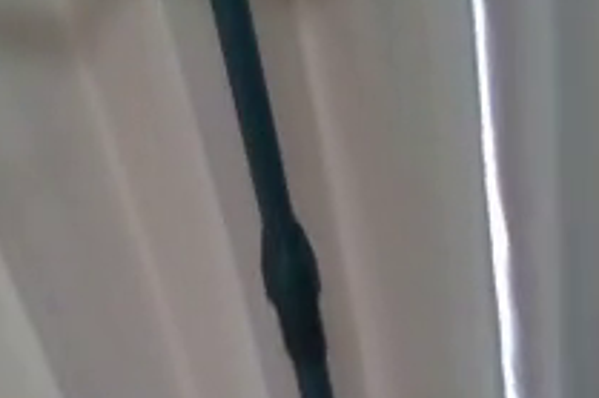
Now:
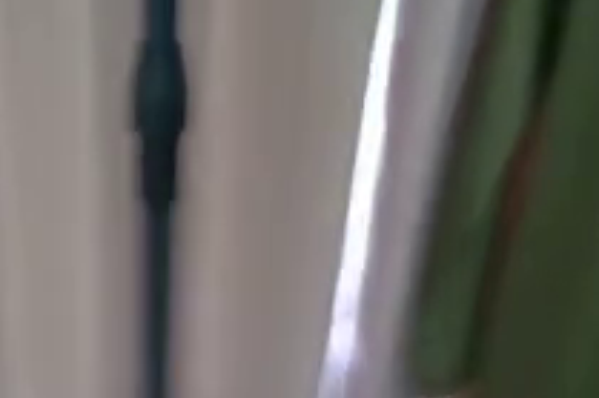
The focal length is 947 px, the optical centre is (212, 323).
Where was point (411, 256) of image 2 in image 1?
[561, 321]
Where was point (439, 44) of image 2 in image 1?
[543, 133]
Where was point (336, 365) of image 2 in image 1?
out of view
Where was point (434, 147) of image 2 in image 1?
[560, 222]
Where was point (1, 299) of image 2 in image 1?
out of view
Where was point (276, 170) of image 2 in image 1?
[412, 271]
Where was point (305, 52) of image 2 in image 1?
[415, 167]
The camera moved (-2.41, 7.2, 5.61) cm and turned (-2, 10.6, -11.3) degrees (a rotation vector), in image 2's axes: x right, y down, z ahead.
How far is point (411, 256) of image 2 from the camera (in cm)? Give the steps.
In image 1: (561, 321)
Lens distortion: small
Without the rotation = (561, 321) rotated by (2, -10.6, 11.3) degrees = (371, 337)
Parallax in y = 337 - 256 = 81 px
Pixels from centre = 337 - 323 = 14 px
Depth = (focal length × move down - pixels from centre × move ahead) / parallax = (947 × 7.2 - 14 × 5.61) / 81 = (6818.4 - 78.54) / 81 = 6739.86 / 81 = 83.2 cm
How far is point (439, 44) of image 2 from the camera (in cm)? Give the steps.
In image 1: (543, 133)
Lens distortion: small
Without the rotation = (543, 133) rotated by (2, -10.6, 11.3) degrees = (391, 158)
Parallax in y = 158 - 44 = 114 px
Pixels from centre = 158 - 323 = -165 px
Depth = (focal length × move down - pixels from centre × move ahead) / parallax = (947 × 7.2 - (-165) × 5.61) / 114 = (6818.4 - (-925.65)) / 114 = 7744.05 / 114 = 67.9 cm
